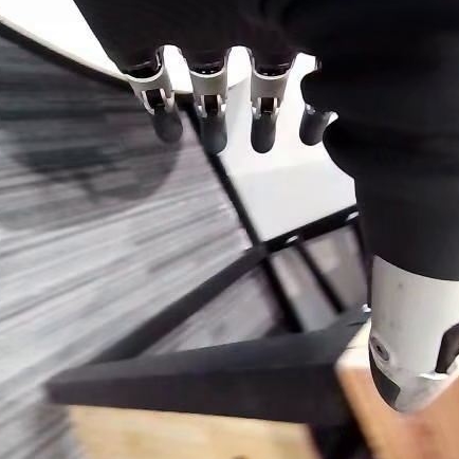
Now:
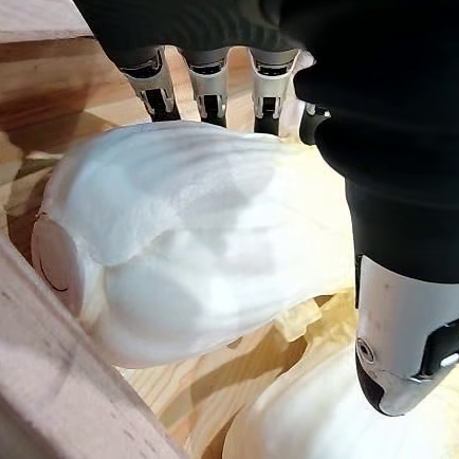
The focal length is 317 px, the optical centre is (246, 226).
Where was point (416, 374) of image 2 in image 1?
on the gripper
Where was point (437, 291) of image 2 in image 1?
on the gripper
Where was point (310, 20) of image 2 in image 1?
on the gripper
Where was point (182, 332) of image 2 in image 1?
out of view
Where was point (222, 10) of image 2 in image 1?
on the gripper
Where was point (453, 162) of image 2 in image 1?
on the gripper
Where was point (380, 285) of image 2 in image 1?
on the gripper
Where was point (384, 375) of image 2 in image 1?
on the gripper
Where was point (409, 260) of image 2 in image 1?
on the gripper
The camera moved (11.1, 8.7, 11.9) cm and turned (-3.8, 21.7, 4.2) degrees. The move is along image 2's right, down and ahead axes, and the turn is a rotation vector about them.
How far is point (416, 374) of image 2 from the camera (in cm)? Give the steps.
Same point in image 1: it moves with the camera, so can't triangulate
Depth ≈ 9.1 cm
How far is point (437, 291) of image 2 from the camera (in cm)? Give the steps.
Same point in image 1: it moves with the camera, so can't triangulate
Depth ≈ 7.0 cm
